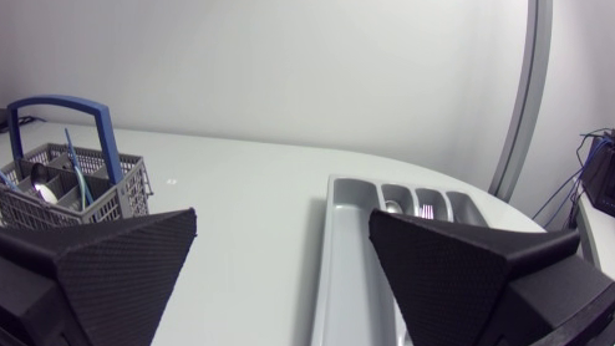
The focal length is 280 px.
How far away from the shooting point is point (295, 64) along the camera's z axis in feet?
2.281

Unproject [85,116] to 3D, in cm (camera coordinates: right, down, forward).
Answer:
(-74.1, -17.1, 72.0)

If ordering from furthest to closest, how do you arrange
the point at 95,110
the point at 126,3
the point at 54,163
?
1. the point at 126,3
2. the point at 54,163
3. the point at 95,110

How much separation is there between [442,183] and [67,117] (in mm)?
1197

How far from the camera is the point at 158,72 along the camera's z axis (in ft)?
2.243

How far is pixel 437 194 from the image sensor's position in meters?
0.485

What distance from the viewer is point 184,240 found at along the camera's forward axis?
90 mm

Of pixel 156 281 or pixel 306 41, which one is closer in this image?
pixel 156 281

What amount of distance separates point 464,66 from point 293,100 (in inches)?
20.59

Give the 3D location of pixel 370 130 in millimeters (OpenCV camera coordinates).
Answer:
(179, -119, 783)

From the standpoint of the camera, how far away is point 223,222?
436mm

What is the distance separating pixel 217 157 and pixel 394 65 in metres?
0.520

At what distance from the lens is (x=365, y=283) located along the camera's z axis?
35.1cm

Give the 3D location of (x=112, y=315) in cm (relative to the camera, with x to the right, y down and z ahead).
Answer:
(-4.4, 3.5, 4.9)

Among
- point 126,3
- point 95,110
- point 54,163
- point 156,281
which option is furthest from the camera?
point 126,3

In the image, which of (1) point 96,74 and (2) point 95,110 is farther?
(1) point 96,74

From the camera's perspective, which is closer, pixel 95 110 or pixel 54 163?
pixel 95 110

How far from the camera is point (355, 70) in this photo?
2.321 ft

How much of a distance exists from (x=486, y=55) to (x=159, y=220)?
3.041 ft

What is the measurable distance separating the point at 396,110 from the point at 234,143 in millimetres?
459

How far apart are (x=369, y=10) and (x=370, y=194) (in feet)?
1.575

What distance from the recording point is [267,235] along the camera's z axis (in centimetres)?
42.1

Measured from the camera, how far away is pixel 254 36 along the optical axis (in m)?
0.658
